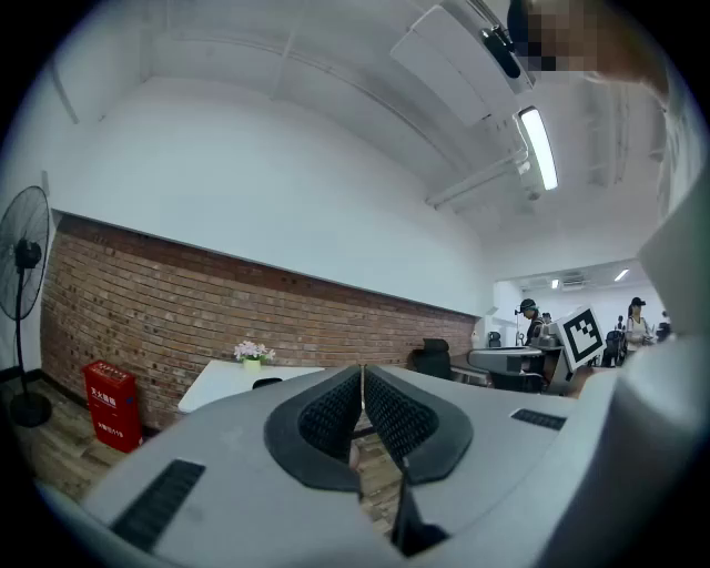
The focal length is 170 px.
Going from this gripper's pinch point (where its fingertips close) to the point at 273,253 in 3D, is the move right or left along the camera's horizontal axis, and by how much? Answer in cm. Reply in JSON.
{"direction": "left", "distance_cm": 55.6}

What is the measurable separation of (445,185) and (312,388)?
283.6cm

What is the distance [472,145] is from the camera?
4.659 feet

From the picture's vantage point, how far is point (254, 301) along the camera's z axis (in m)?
1.031

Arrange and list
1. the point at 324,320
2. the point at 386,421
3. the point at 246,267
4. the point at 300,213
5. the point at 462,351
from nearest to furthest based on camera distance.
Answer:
the point at 386,421 → the point at 246,267 → the point at 300,213 → the point at 324,320 → the point at 462,351

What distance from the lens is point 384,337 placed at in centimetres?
156.9

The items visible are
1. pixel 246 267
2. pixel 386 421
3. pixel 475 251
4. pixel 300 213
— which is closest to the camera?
pixel 386 421

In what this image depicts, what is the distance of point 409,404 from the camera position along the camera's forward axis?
61 mm

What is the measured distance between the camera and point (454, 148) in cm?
152.3

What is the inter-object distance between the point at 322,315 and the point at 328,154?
1.448m

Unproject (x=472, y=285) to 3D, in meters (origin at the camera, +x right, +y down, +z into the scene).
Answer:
(1.903, 0.032, 2.508)

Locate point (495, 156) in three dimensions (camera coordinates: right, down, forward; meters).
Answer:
(1.710, -1.589, 1.442)

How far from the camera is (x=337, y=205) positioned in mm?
1311

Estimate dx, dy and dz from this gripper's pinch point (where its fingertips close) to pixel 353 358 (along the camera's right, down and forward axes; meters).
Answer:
(-0.051, 0.592, 1.257)

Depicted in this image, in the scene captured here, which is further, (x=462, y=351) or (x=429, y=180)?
(x=462, y=351)

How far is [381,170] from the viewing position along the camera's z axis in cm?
166.5

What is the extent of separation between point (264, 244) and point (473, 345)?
3317mm

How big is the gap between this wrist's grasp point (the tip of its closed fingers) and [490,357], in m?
0.161

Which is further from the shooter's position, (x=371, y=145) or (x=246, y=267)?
(x=371, y=145)

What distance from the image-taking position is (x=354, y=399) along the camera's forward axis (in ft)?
0.297

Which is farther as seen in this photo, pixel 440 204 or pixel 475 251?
pixel 475 251

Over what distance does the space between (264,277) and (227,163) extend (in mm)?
887

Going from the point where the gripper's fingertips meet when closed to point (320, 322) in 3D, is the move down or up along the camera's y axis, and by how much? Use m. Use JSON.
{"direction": "down", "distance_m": 0.245}

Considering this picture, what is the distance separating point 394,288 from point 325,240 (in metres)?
0.756

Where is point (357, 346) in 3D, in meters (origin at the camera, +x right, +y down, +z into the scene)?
(-0.006, 0.548, 1.407)

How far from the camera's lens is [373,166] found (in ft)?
5.272

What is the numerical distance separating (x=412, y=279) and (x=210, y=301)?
5.635 feet
